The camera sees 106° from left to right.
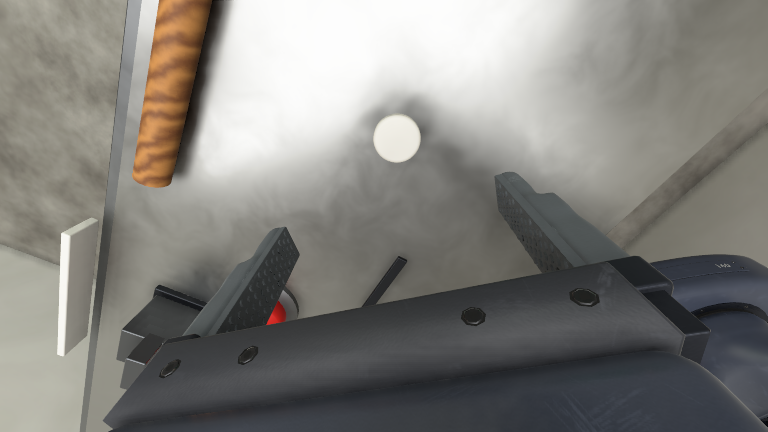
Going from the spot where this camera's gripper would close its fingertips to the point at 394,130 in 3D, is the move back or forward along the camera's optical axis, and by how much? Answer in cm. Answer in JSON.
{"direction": "forward", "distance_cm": 13.2}

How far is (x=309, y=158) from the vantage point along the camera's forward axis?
0.34m

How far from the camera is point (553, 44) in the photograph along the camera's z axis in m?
0.28

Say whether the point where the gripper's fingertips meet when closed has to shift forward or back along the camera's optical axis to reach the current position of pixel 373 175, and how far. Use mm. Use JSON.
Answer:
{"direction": "forward", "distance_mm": 191}

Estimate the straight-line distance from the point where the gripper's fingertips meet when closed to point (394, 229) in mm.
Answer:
226

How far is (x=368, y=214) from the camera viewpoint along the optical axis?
372 millimetres

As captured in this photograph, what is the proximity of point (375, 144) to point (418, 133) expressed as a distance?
44 millimetres

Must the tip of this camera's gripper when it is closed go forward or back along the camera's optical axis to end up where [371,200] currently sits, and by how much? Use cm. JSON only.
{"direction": "forward", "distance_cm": 20.6}

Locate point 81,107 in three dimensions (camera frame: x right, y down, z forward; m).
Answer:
(-1.234, -0.443, 1.196)

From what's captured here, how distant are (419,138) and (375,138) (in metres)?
0.04

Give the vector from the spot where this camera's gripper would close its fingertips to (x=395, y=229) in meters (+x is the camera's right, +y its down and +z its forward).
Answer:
(0.012, 0.016, 0.225)

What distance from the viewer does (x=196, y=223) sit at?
0.39 metres

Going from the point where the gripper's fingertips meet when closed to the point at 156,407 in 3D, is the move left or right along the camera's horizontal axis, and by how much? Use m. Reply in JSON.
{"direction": "left", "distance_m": 0.050}

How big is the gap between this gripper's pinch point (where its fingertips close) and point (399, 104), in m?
0.19

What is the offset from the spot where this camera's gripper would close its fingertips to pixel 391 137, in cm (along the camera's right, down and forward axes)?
(0.5, -7.9, 13.6)

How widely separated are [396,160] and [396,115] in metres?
0.04

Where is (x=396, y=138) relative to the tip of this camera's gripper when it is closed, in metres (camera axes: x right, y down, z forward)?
(0.010, -0.078, 0.136)

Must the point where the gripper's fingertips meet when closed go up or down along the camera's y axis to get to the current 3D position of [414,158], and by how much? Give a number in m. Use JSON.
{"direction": "up", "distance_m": 0.067}

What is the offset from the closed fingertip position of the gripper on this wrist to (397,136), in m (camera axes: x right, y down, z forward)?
(0.011, -0.080, 0.135)

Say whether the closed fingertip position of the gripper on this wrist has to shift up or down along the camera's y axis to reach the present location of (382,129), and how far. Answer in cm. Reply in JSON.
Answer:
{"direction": "up", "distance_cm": 8.6}
